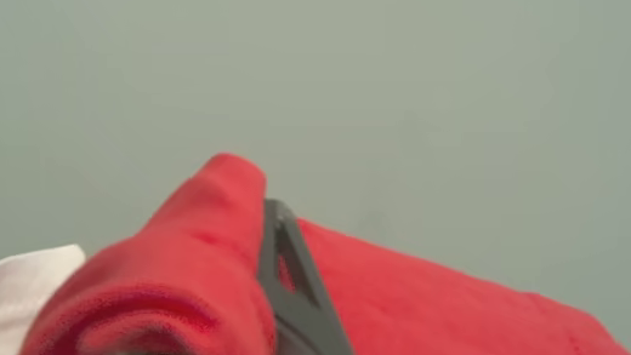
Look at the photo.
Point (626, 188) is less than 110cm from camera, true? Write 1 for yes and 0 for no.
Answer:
1
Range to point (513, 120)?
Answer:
55.7cm
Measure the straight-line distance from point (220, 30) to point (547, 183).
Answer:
33.2cm
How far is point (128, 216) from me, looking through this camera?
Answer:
63.1cm
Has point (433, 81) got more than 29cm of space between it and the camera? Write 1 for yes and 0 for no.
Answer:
1
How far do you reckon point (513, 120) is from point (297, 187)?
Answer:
20.6cm
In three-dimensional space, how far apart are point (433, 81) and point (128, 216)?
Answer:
34.3cm
